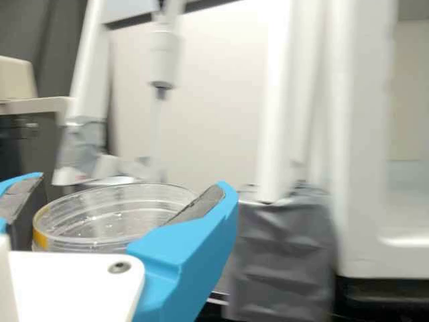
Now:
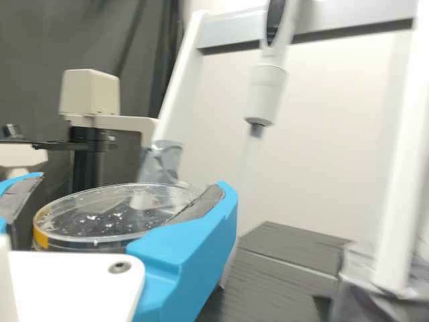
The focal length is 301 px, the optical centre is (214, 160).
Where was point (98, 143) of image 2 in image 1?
[17, 129]
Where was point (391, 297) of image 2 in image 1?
[270, 207]
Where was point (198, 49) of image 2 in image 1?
[102, 25]
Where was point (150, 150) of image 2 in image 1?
[65, 127]
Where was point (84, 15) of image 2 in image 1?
out of view
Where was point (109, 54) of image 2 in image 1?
[26, 43]
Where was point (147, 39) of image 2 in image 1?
[66, 24]
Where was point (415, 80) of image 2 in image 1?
[272, 31]
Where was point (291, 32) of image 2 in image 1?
[180, 1]
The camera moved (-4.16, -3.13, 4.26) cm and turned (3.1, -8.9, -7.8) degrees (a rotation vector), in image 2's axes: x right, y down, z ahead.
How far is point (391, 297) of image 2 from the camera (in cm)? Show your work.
In image 1: (270, 207)
Lens distortion: small
Without the rotation = (270, 207) rotated by (-3.1, 8.9, 7.8) degrees = (312, 237)
Shift in x = 312 - 391 = -79 px
Pixels from centre = 312 - 214 = 98 px
Depth = (focal length · move right - pixels from centre · move ahead) / shift = (301 · (-4.16) - 98 · 4.26) / (-79) = (-1252.16 - 417.48) / (-79) = -1669.64 / (-79) = 21.1 cm
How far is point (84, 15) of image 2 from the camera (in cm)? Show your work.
In image 1: out of view, so can't triangulate
Estimated depth ≈ 110.2 cm
